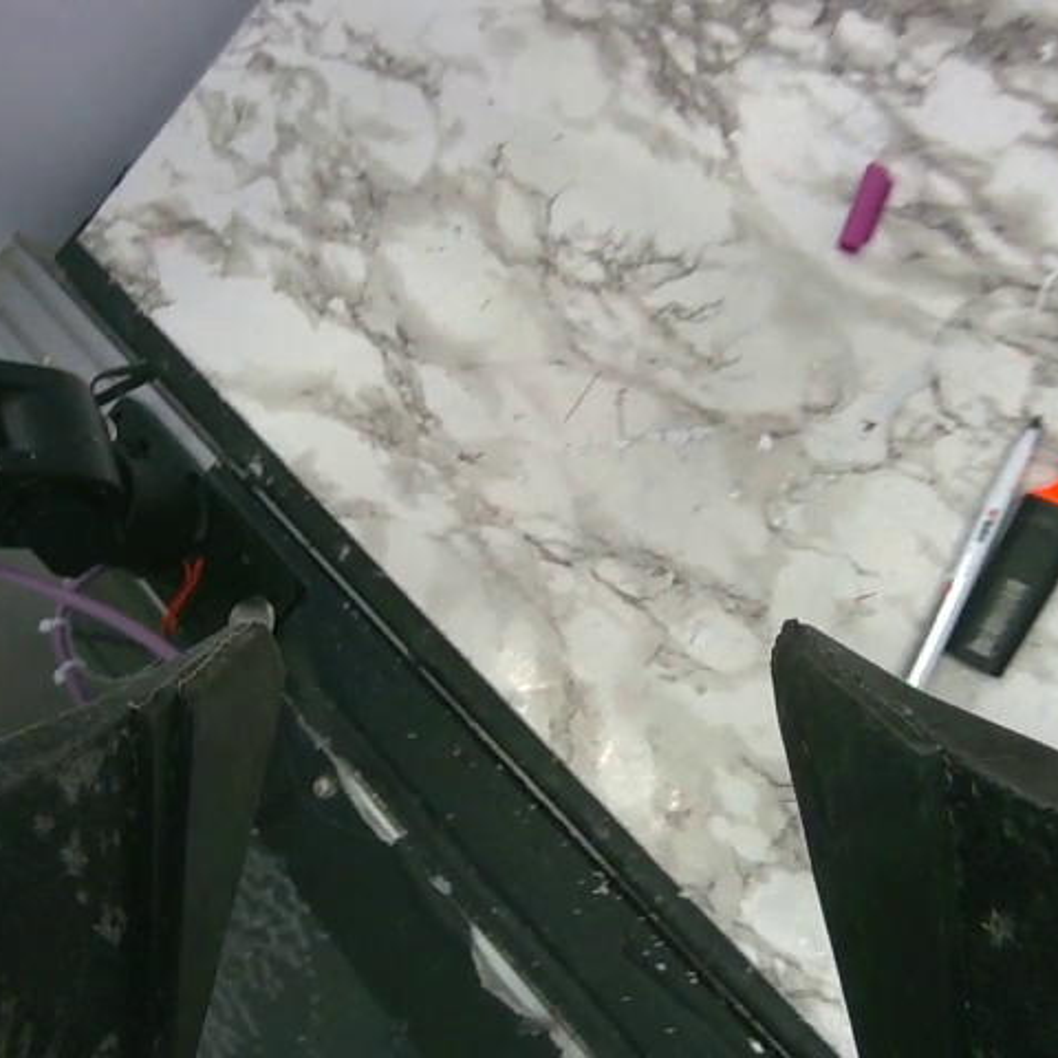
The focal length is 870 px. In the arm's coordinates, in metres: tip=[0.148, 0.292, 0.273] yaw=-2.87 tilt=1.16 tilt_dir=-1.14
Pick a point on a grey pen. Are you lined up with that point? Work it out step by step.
Grey pen: at (1001, 494)
Going straight down, the gripper lands at: (747, 722)
Error right in the picture ≈ 0.113 m
Error up in the picture ≈ 0.088 m
Picture right, in the arm's axes = (cos(yaw), sin(yaw)) = (cos(-2.87), sin(-2.87)) = (-0.963, -0.268)
Picture up, in the arm's axes = (-sin(yaw), cos(yaw)) = (0.268, -0.963)
Move = error right × picture right + error up × picture up = 0.113 × (-0.963, -0.268) + 0.088 × (0.268, -0.963) = (-0.085, -0.115) m
Target = tip + move = (0.148, 0.292) + (-0.085, -0.115) = (0.063, 0.177) m
Length of the move = √((-0.085)² + (-0.115)²) = 0.143 m
Lined up (within 0.02 m)? 0.143 ≥ 0.02, so no
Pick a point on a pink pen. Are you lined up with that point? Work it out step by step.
Pink pen: at (873, 186)
Going straight down, the gripper lands at: (747, 722)
Error right in the picture ≈ 0.078 m
Error up in the picture ≈ 0.242 m
Picture right, in the arm's axes = (cos(yaw), sin(yaw)) = (cos(-2.87), sin(-2.87)) = (-0.963, -0.268)
Picture up, in the arm's axes = (-sin(yaw), cos(yaw)) = (0.268, -0.963)
Move = error right × picture right + error up × picture up = 0.078 × (-0.963, -0.268) + 0.242 × (0.268, -0.963) = (-0.010, -0.254) m
Target = tip + move = (0.148, 0.292) + (-0.010, -0.254) = (0.138, 0.038) m
Length of the move = √((-0.010)² + (-0.254)²) = 0.254 m
Lined up (within 0.02 m)? 0.254 ≥ 0.02, so no
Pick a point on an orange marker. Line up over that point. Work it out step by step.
Orange marker: at (1050, 523)
Going straight down, the gripper lands at: (747, 722)
Error right in the picture ≈ 0.127 m
Error up in the picture ≈ 0.073 m
Picture right, in the arm's axes = (cos(yaw), sin(yaw)) = (cos(-2.87), sin(-2.87)) = (-0.963, -0.268)
Picture up, in the arm's axes = (-sin(yaw), cos(yaw)) = (0.268, -0.963)
Move = error right × picture right + error up × picture up = 0.127 × (-0.963, -0.268) + 0.073 × (0.268, -0.963) = (-0.103, -0.104) m
Target = tip + move = (0.148, 0.292) + (-0.103, -0.104) = (0.045, 0.188) m
Length of the move = √((-0.103)² + (-0.104)²) = 0.146 m
Lined up before the move (within 0.02 m)? 0.146 ≥ 0.02, so no
